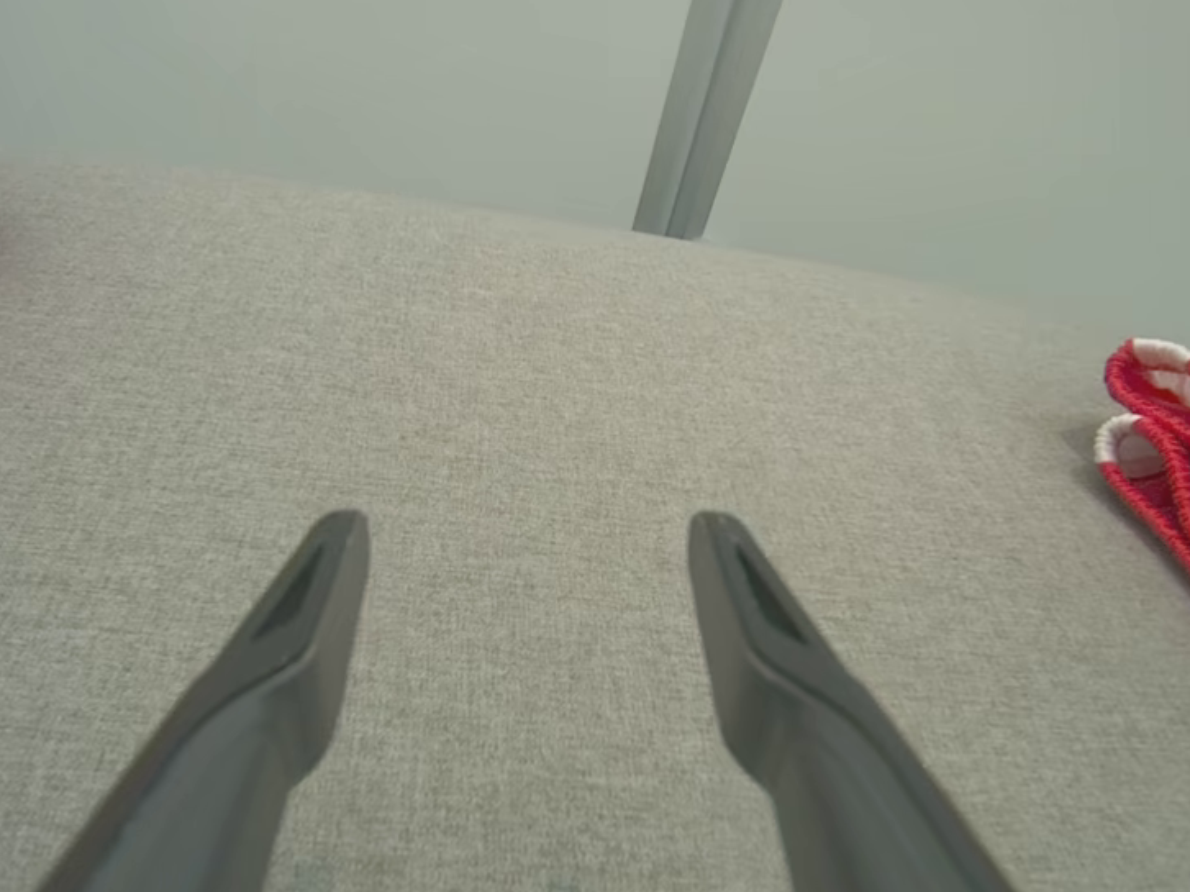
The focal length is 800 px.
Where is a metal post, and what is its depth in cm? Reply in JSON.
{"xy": [715, 74], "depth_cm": 65.4}
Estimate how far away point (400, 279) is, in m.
0.312
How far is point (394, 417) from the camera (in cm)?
24.2
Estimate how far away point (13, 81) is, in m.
0.638
